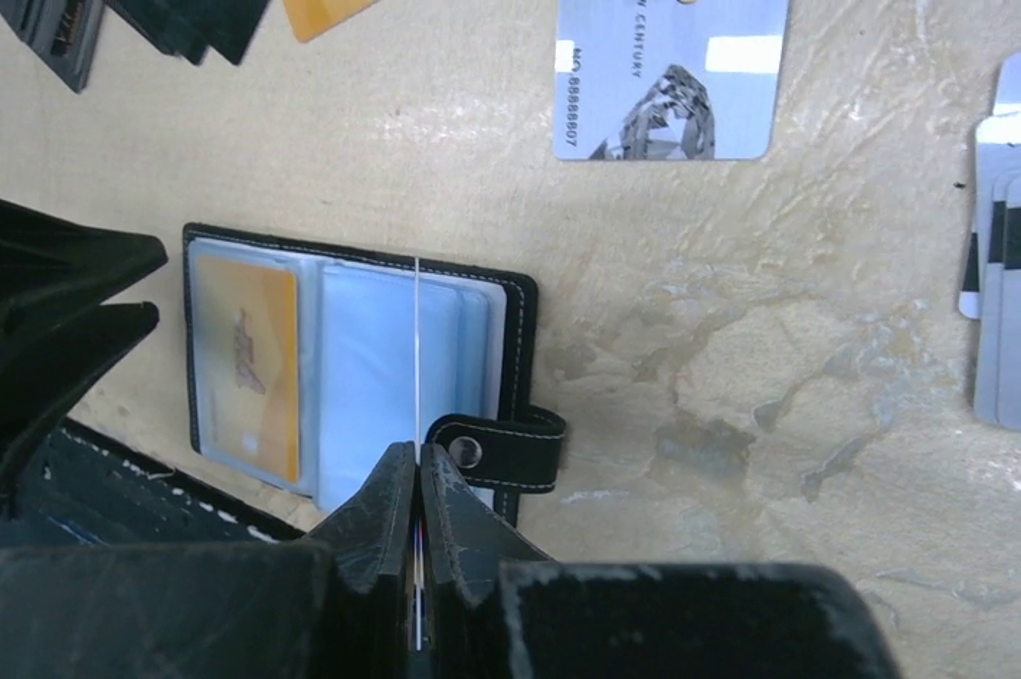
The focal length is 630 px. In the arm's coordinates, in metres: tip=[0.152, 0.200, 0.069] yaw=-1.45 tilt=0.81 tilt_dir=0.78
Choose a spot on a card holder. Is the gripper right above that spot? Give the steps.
Card holder: at (350, 301)
Where the gripper would land: (475, 431)
Error right in the image ~ -0.060 m
Error up in the image ~ 0.029 m
Image right, in the arm's axes = (cos(yaw), sin(yaw)) = (cos(-1.45), sin(-1.45)) = (0.121, -0.993)
Image up, in the arm's axes = (-sin(yaw), cos(yaw)) = (0.993, 0.121)
Move = error right * image right + error up * image up = -0.060 * (0.121, -0.993) + 0.029 * (0.993, 0.121) = (0.022, 0.063) m
Target = tip + move = (0.152, 0.200) + (0.022, 0.063) = (0.174, 0.263) m
Distance to move = sqrt(0.022**2 + 0.063**2) = 0.067 m
Lined up (within 0.02 m)? 0.067 >= 0.02, so no
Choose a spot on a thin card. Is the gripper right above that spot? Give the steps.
Thin card: at (244, 291)
Where the gripper would land: (475, 431)
Error right in the image ~ -0.110 m
Error up in the image ~ 0.030 m
Image right, in the arm's axes = (cos(yaw), sin(yaw)) = (cos(-1.45), sin(-1.45)) = (0.121, -0.993)
Image up, in the arm's axes = (-sin(yaw), cos(yaw)) = (0.993, 0.121)
Move = error right * image right + error up * image up = -0.110 * (0.121, -0.993) + 0.030 * (0.993, 0.121) = (0.016, 0.113) m
Target = tip + move = (0.152, 0.200) + (0.016, 0.113) = (0.168, 0.313) m
Distance to move = sqrt(0.016**2 + 0.113**2) = 0.114 m
Lined up (within 0.02 m)? 0.114 >= 0.02, so no
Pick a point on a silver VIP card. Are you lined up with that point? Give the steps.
Silver VIP card: at (668, 64)
Where the gripper would land: (475, 431)
Error right in the image ~ 0.038 m
Error up in the image ~ 0.095 m
Image right, in the arm's axes = (cos(yaw), sin(yaw)) = (cos(-1.45), sin(-1.45)) = (0.121, -0.993)
Image up, in the arm's axes = (-sin(yaw), cos(yaw)) = (0.993, 0.121)
Move = error right * image right + error up * image up = 0.038 * (0.121, -0.993) + 0.095 * (0.993, 0.121) = (0.099, -0.026) m
Target = tip + move = (0.152, 0.200) + (0.099, -0.026) = (0.251, 0.174) m
Distance to move = sqrt(0.099**2 + (-0.026)**2) = 0.102 m
Lined up (within 0.02 m)? 0.102 >= 0.02, so no
